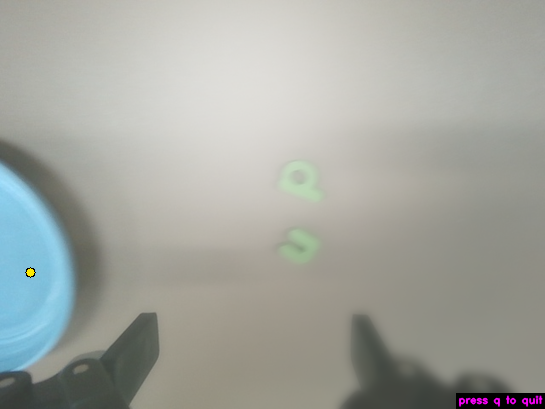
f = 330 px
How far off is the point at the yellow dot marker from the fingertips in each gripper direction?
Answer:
The move is 18.4 cm left, 0.3 cm up and 9.4 cm forward.
